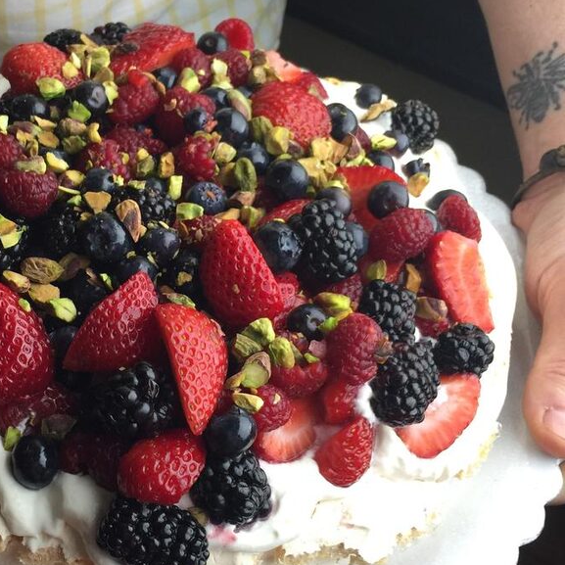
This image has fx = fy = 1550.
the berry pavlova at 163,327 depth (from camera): 17.7 in
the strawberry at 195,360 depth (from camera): 17.7 in
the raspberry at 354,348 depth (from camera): 18.3 in
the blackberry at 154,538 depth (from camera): 17.4 in
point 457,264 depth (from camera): 19.9 in
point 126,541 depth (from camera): 17.4 in
